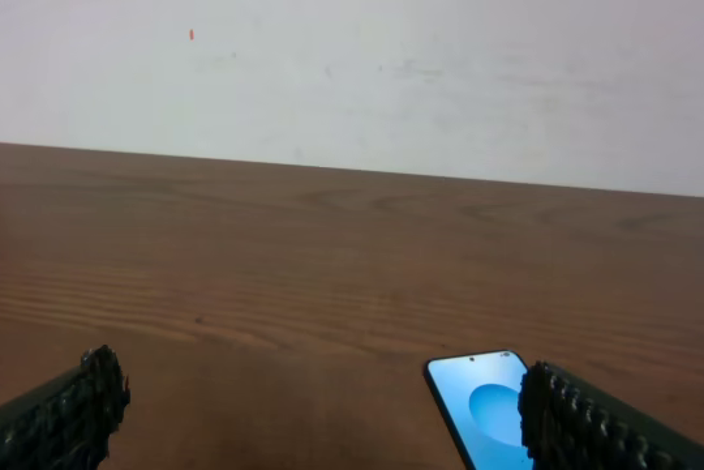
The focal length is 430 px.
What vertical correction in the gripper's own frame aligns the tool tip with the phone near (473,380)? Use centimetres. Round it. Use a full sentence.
In the gripper frame, the vertical correction needed to align with the phone near (473,380) is 15 cm down.

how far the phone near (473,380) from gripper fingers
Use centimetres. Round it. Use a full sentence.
The straight-line distance between the gripper tips and the phone near (473,380) is 24 cm.

